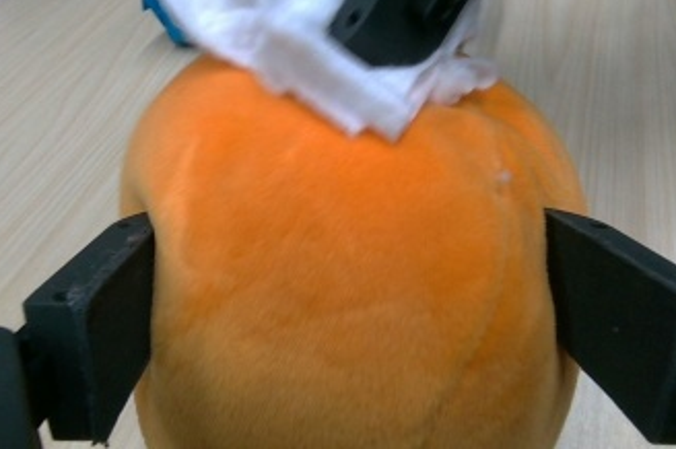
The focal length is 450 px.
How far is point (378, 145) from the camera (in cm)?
8.6
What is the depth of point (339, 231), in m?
0.070
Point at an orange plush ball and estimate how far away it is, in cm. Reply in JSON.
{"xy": [353, 330], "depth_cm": 6.5}
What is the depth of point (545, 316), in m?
0.076
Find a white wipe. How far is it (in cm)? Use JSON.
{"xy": [250, 9], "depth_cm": 9.2}
